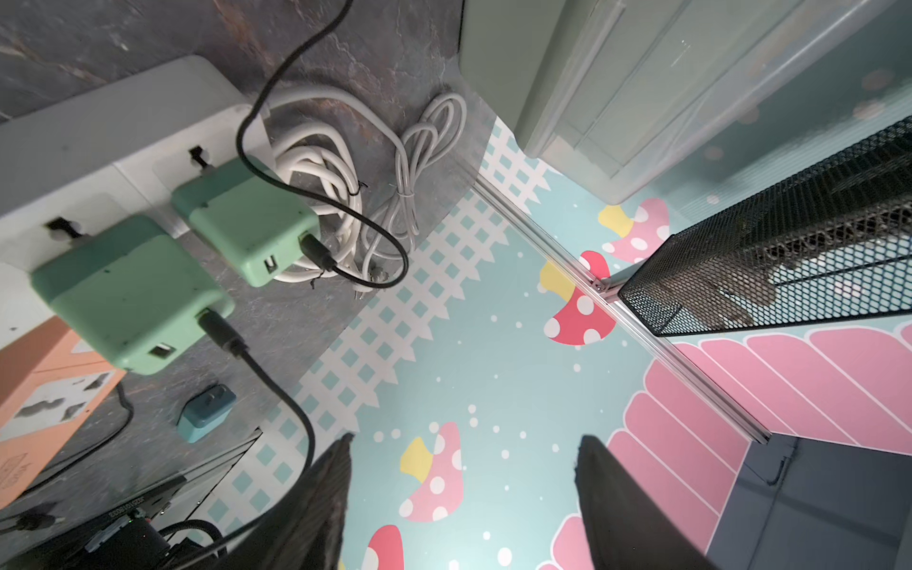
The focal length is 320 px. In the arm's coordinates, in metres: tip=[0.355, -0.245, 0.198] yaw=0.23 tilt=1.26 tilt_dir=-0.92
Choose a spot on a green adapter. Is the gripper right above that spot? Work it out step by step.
Green adapter: at (254, 222)
Going straight down, the gripper lands at: (14, 67)
Offset right in the image ≈ 0.002 m
Offset up in the image ≈ -0.041 m
Image right, in the arm's axes = (cos(yaw), sin(yaw)) = (cos(0.23), sin(0.23)) = (0.974, 0.228)
Image up, in the arm's axes = (-sin(yaw), cos(yaw)) = (-0.228, 0.974)
Move = offset right × image right + offset up × image up = 0.002 × (0.974, 0.228) + (-0.041) × (-0.228, 0.974) = (0.011, -0.039) m
Goal = tip + move = (0.355, -0.245) + (0.011, -0.039) = (0.366, -0.284) m
Length of the move = √(0.011² + (-0.039)²) = 0.041 m
Lined up (within 0.02 m)? 0.041 ≥ 0.02, so no
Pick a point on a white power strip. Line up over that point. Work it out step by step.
White power strip: at (96, 161)
Going straight down, the gripper lands at: (14, 67)
Offset right in the image ≈ -0.010 m, after correcting for the viewing angle (in raw pixels, the point is right of the landing spot)
Offset up in the image ≈ -0.012 m
Image right, in the arm's axes = (cos(yaw), sin(yaw)) = (cos(0.23), sin(0.23)) = (0.974, 0.228)
Image up, in the arm's axes = (-sin(yaw), cos(yaw)) = (-0.228, 0.974)
Move = offset right × image right + offset up × image up = -0.010 × (0.974, 0.228) + (-0.012) × (-0.228, 0.974) = (-0.007, -0.014) m
Goal = tip + move = (0.355, -0.245) + (-0.007, -0.014) = (0.348, -0.259) m
Length of the move = √((-0.007)² + (-0.014)²) = 0.016 m
Lined up before moving (within 0.02 m)? 0.016 < 0.02, so yes
